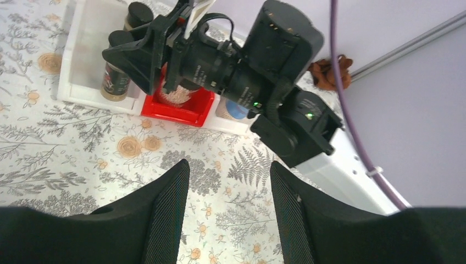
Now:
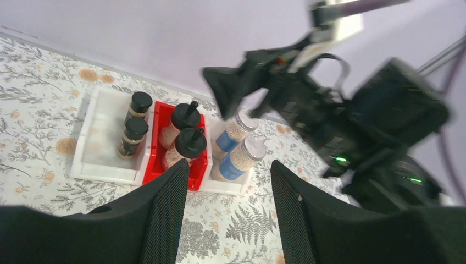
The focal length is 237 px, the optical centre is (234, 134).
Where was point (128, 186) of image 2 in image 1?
[125, 115]
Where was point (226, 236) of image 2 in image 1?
[228, 176]
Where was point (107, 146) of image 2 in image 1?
[100, 67]
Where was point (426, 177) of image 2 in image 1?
moved
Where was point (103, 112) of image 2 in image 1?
[92, 26]
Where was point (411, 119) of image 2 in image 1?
moved
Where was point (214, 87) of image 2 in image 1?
moved
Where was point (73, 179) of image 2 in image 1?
[62, 102]
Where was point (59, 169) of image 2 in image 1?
[44, 89]
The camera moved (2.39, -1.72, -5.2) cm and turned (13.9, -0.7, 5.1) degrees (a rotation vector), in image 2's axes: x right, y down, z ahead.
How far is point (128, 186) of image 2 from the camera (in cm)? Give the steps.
In image 1: (125, 115)
Lens distortion: small
Corrected for the turn = (125, 115) rotated by (-13.9, 0.7, -5.1) degrees = (128, 183)
Shift in y = 183 - 186 = -3 px, too small to triangulate
Depth ~ 47.4 cm
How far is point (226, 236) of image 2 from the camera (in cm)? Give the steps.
In image 1: (228, 176)
Lens distortion: small
Corrected for the turn = (228, 176) rotated by (-13.9, 0.7, -5.1) degrees = (237, 239)
Shift in x = 237 - 226 = 11 px
Pixels from centre = 237 - 234 = 3 px
Depth = (focal length * move right - pixels from centre * move ahead) / shift = (237 * 2.39 - 3 * (-5.2)) / 11 = (566.43 - (-15.6)) / 11 = 582.03 / 11 = 52.9 cm
